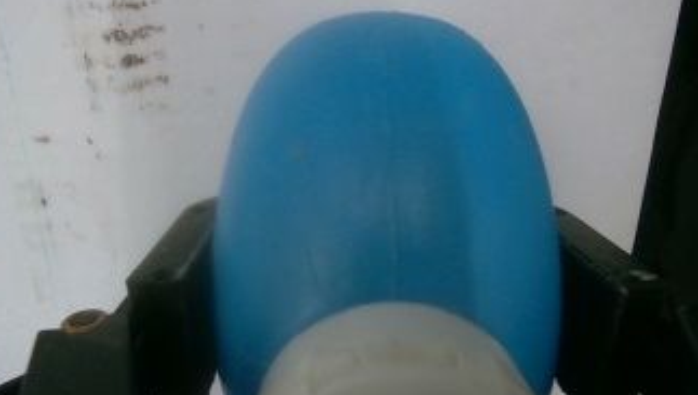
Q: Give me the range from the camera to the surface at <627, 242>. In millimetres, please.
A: about 235 mm
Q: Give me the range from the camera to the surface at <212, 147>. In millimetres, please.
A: about 222 mm
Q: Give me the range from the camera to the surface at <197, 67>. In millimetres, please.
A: about 212 mm
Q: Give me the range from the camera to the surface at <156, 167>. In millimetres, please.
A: about 224 mm
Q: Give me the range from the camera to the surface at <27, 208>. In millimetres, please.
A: about 229 mm
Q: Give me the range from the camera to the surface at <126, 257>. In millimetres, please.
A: about 236 mm
